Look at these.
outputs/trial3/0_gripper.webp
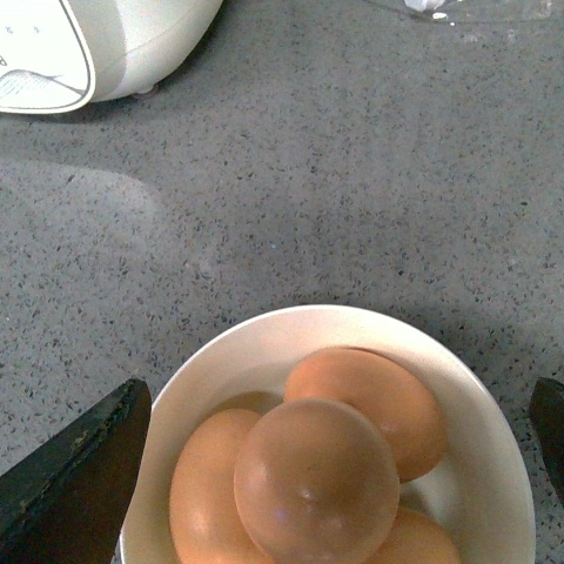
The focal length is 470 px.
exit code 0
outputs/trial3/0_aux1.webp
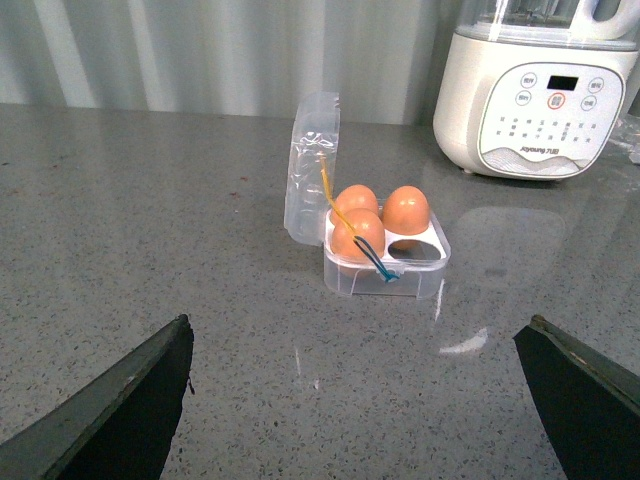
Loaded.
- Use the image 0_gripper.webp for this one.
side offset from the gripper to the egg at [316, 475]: left: 0.3 cm
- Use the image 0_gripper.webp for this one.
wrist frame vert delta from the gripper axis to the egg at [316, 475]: down: 1.8 cm
